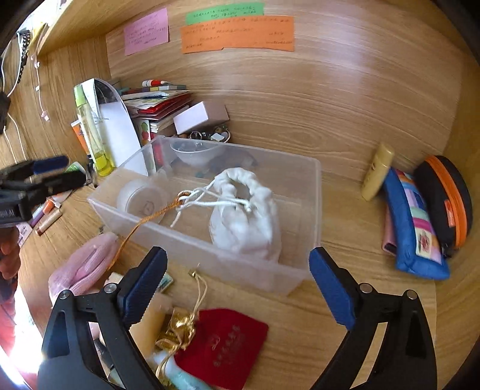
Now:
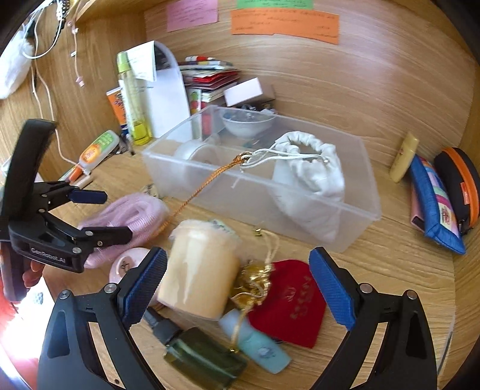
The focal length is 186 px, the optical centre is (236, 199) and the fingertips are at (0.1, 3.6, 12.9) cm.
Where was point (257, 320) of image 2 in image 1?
[183, 362]
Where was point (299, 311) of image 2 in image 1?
[223, 359]
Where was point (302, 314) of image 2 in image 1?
[226, 362]
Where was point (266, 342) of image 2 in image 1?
[193, 382]
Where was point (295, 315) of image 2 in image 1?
[218, 362]
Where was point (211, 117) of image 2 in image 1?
[161, 148]
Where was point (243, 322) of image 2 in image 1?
[170, 362]
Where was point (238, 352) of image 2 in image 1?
[171, 385]
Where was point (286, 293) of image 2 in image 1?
[212, 341]
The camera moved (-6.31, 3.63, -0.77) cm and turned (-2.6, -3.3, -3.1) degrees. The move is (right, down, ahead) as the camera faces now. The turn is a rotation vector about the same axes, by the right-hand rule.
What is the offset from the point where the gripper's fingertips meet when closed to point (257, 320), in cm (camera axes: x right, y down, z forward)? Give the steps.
In image 1: (183, 362)
Lens distortion: too large to triangulate
Depth by eye ≈ 12.5 cm
Right of the camera ≈ 1.7 cm
Down from the camera ≈ 9.6 cm
From the fingertips = (right, down, depth) - fingertips = (1.7, 9.6, 12.5) - (0.1, 3.6, 12.9) = (1.6, 6.0, -0.4) cm
Is that point where the fingertips would close? no
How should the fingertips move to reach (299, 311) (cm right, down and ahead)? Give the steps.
In image 1: (223, 359)
Lens distortion: too large to triangulate
Depth by eye ≈ 12.7 cm
Right of the camera ≈ 5.2 cm
Down from the camera ≈ 9.2 cm
From the fingertips = (right, down, depth) - fingertips = (5.2, 9.2, 12.7) - (0.1, 3.6, 12.9) = (5.1, 5.6, -0.2) cm
Is that point where the fingertips would close? no
